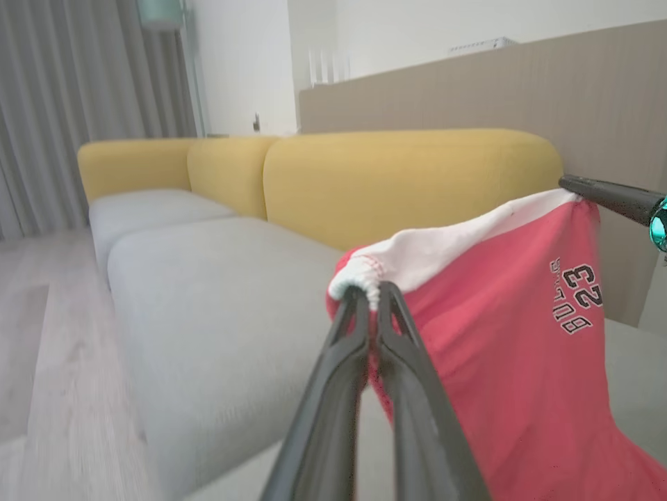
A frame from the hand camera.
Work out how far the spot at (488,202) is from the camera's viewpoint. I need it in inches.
25.8
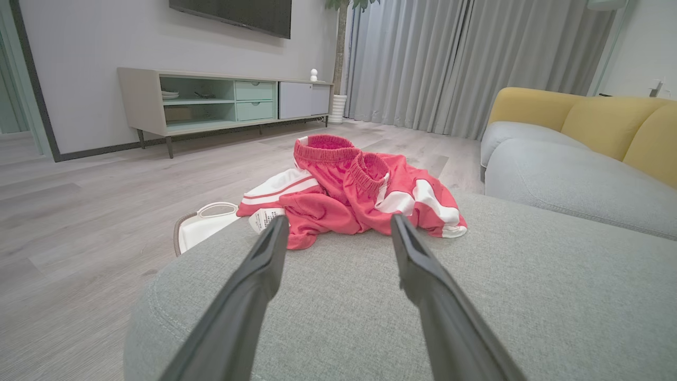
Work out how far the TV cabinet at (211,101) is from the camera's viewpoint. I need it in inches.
68.6
